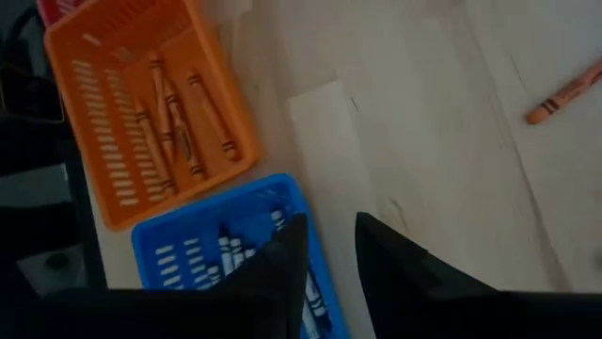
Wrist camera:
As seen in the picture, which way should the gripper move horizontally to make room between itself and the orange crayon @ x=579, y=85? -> Left
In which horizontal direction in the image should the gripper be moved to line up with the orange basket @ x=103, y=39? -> Left
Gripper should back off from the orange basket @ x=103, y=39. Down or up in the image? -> Down
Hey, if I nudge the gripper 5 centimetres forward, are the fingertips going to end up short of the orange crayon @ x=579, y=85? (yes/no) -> Yes
